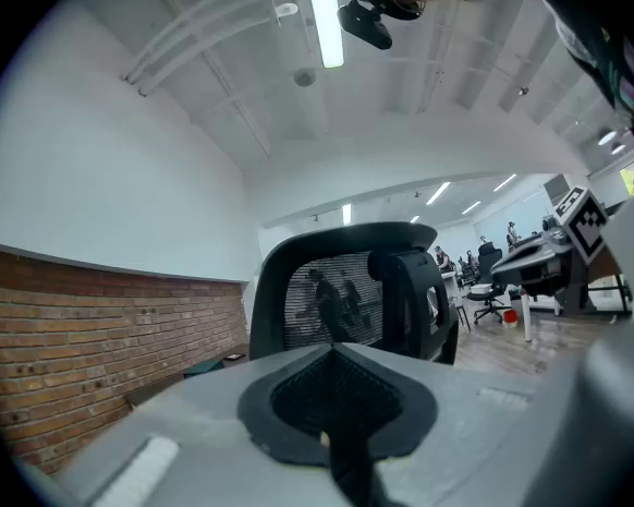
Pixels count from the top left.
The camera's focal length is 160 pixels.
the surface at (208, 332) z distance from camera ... 1.16 m.
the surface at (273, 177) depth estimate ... 2.06 m.
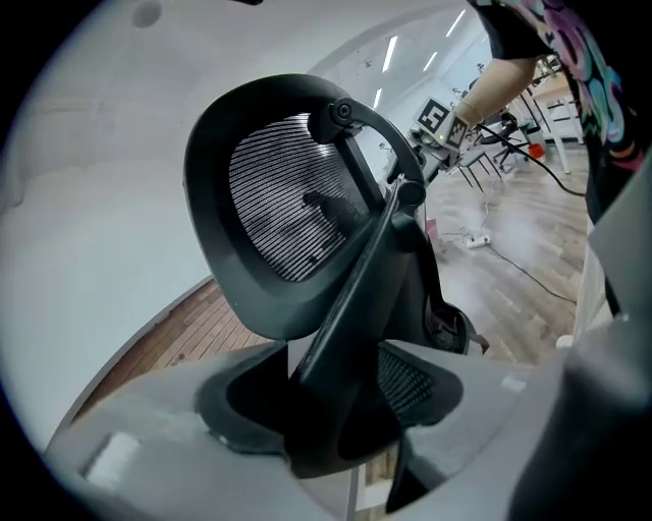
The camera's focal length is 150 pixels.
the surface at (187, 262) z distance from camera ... 0.80 m.
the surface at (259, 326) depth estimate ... 0.11 m.
